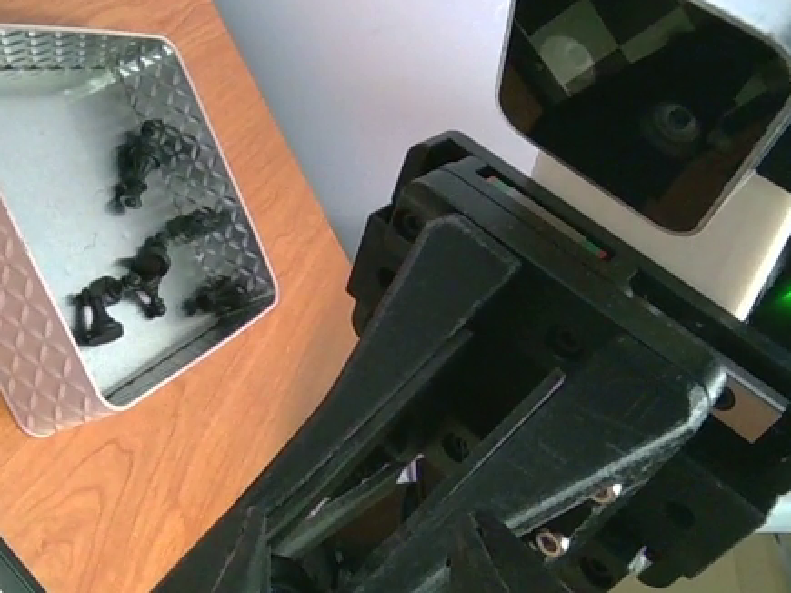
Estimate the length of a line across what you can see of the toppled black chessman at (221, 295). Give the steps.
Real size ≈ 3.5 cm
Edge pixels: (194, 294), (250, 297)
Apparent size = √((250 − 194)² + (297 − 294)²) = 56 px
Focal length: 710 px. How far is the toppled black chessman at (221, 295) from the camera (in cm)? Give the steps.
Depth = focal length × real size / apparent size = 710 × 3.5 / 56 = 44.4 cm
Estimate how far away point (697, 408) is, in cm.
11.8
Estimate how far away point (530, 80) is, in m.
0.116
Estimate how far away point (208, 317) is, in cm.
44.5
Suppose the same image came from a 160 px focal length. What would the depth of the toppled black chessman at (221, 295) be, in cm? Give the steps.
Depth = focal length × real size / apparent size = 160 × 3.5 / 56 = 10.0 cm
